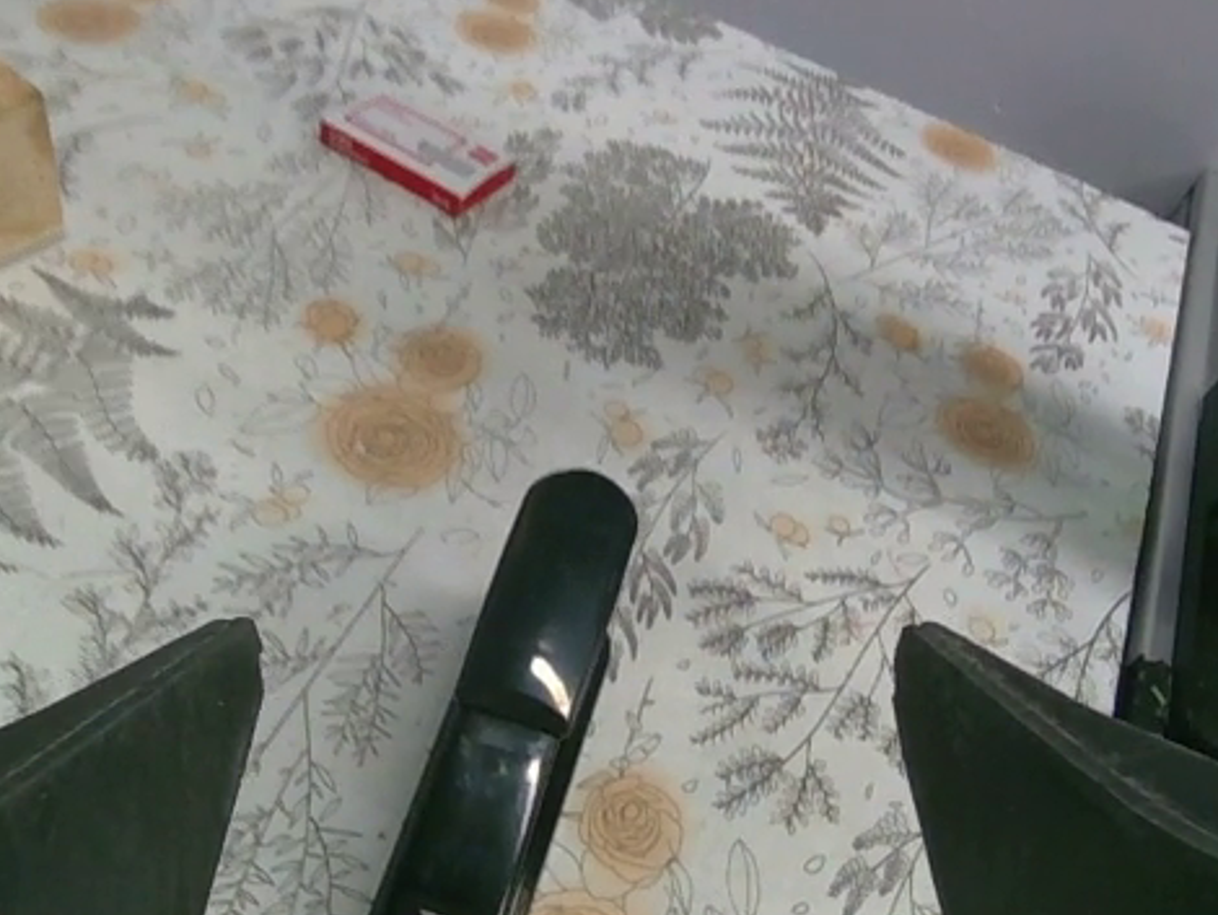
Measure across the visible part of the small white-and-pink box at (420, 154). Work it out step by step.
Actual size ~ 7.1 cm
Edge pixels: (339, 111), (495, 194)
Size in pixels = sqrt((495 - 339)**2 + (194 - 111)**2) = 177 px
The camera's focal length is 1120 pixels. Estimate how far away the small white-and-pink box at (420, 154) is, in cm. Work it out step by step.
Depth = focal length * actual size / size in pixels = 1120 * 7.1 / 177 = 44.9 cm
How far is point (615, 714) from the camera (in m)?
0.30
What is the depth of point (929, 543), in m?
0.37
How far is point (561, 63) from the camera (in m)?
0.53
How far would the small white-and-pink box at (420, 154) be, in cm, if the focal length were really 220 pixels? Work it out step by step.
Depth = focal length * actual size / size in pixels = 220 * 7.1 / 177 = 8.8 cm
